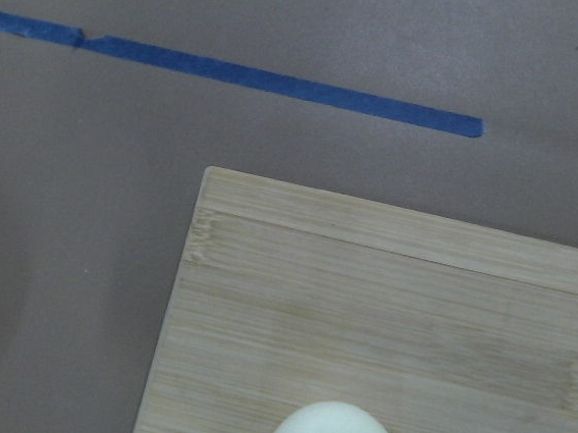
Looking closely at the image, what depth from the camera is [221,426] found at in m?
0.185

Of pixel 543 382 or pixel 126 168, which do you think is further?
pixel 126 168

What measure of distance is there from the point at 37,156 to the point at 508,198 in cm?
21.7

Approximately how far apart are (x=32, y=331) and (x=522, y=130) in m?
0.239

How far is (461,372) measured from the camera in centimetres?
18.9

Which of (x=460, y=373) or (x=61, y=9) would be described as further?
(x=61, y=9)

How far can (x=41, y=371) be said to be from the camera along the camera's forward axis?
0.203 meters

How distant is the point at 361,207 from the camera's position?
200 millimetres

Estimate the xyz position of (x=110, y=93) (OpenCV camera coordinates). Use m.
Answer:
(-0.084, -0.058, 0.222)

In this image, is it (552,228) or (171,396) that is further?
(552,228)

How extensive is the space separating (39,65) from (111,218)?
0.272ft

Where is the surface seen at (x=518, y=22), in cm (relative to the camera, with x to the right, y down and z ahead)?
(11.1, -9.4, 22.7)

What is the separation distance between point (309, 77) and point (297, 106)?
0.015 metres

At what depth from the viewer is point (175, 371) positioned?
0.189m

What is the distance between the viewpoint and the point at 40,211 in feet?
0.702

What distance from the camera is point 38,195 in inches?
8.46

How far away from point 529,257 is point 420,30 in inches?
4.61

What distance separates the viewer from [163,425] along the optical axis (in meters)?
0.185

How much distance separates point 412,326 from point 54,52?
207mm

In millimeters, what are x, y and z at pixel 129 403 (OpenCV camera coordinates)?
(-67, 80, 200)

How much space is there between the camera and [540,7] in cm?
22.8
